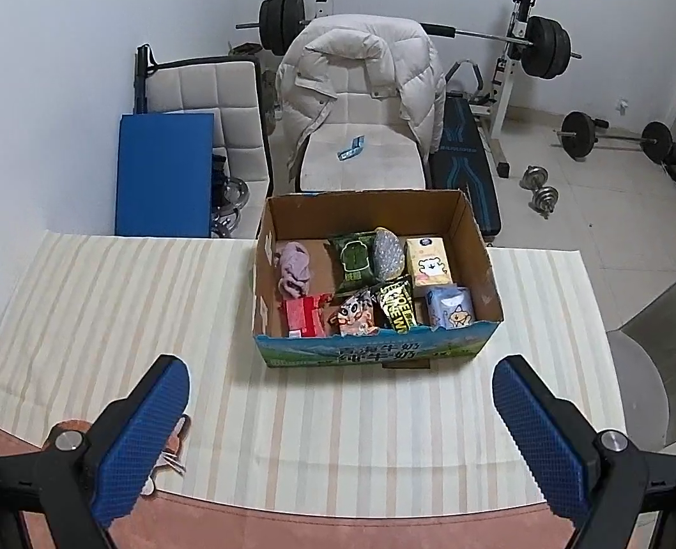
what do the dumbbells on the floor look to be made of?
shiny metal
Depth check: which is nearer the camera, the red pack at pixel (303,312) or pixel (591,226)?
red pack at pixel (303,312)
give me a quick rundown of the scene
An open box of packaged snacks and a few soft items sits on a striped tablecloth, with two blue-padded gripper fingers in the foreground. Behind the table are chairs, a bench and some weights on a tiled floor.
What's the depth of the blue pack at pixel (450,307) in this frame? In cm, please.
57.5
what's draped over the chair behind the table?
a white puffy jacket
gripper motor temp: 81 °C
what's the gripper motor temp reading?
The gripper motor is at 81 °C.
